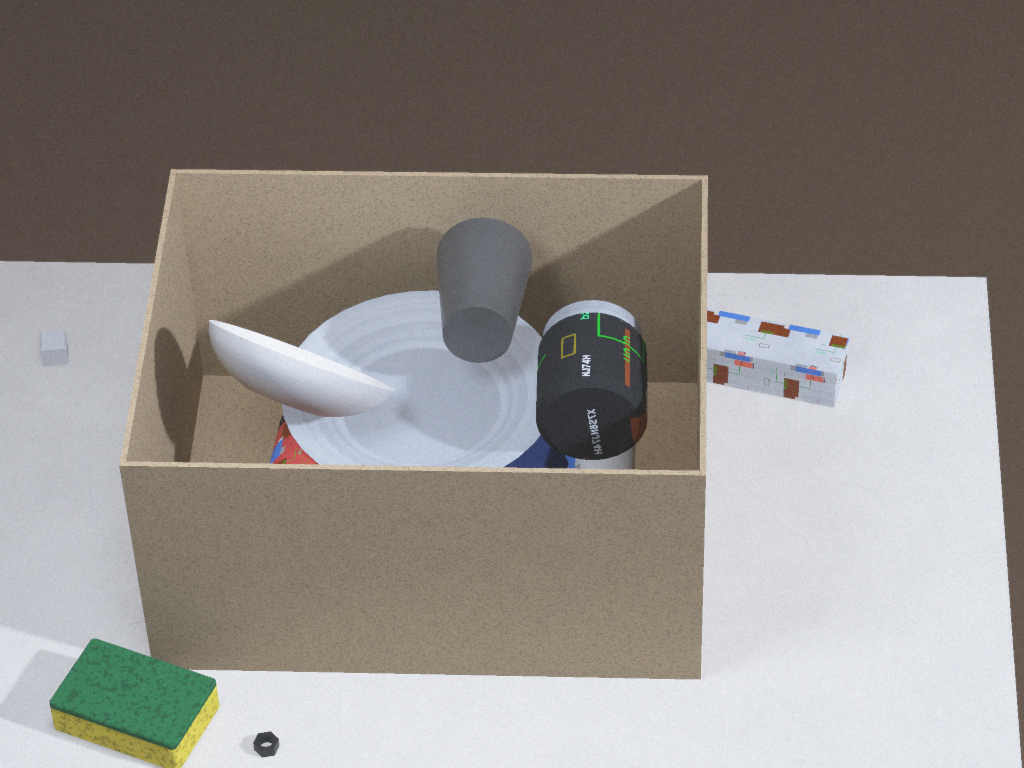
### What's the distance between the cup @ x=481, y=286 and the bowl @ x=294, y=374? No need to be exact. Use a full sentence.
Measured point to point, the cup @ x=481, y=286 and the bowl @ x=294, y=374 are 16cm apart.

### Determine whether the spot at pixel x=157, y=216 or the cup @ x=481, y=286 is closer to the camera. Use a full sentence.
Comparing the spot at pixel x=157, y=216 with the cup @ x=481, y=286, the nearer to the camera is the cup @ x=481, y=286.

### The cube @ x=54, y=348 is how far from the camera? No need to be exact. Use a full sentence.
From the viewpoint of this photo, the cube @ x=54, y=348 is 259cm away.

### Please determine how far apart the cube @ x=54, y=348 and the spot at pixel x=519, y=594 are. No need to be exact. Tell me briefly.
The cube @ x=54, y=348 and the spot at pixel x=519, y=594 are 50cm apart.

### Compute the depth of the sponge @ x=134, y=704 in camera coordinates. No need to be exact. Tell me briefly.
The range from the camera to the sponge @ x=134, y=704 is 232cm.

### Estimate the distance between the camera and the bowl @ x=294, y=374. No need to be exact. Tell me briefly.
Along the camera's viewing axis, the bowl @ x=294, y=374 is 228cm out.

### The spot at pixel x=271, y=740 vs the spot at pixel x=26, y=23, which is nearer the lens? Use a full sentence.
For the spot at pixel x=271, y=740 versus the spot at pixel x=26, y=23, closer to the camera is the spot at pixel x=271, y=740.

